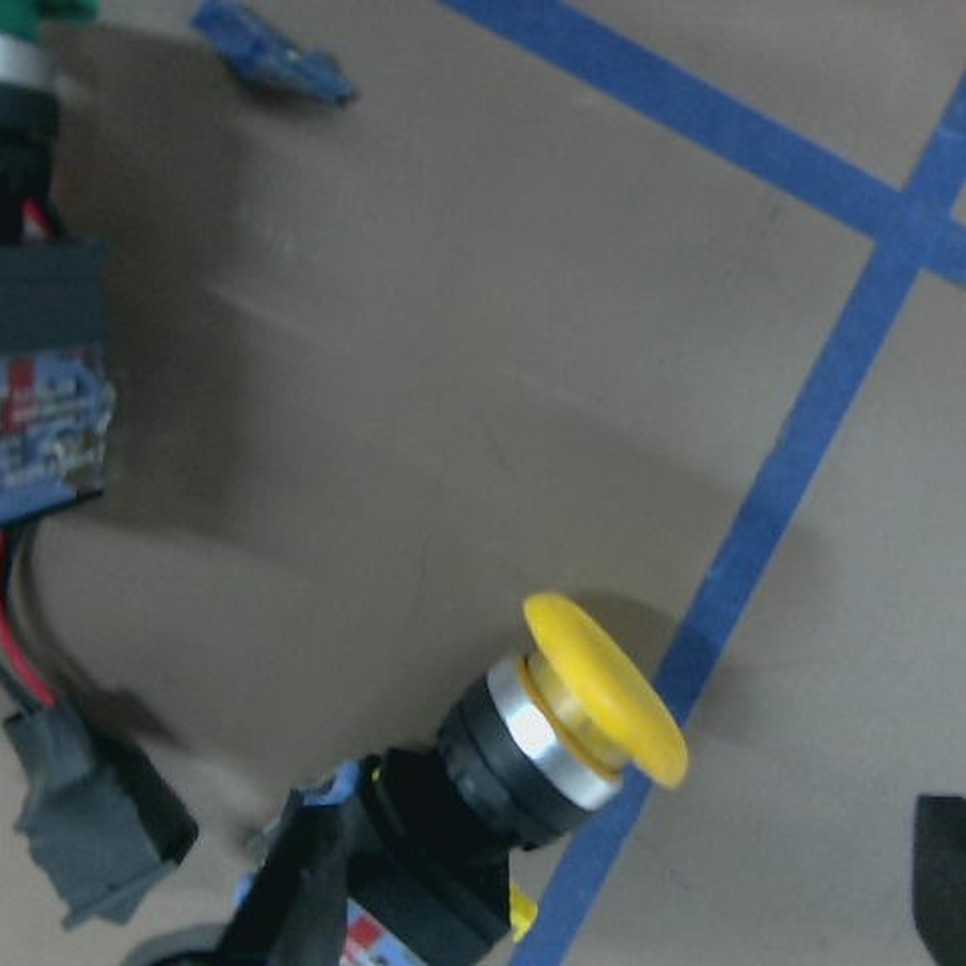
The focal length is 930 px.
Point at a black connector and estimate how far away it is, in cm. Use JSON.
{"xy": [107, 826], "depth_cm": 15.5}
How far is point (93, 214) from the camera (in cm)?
15.5
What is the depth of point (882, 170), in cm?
16.9
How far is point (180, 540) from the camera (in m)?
0.164
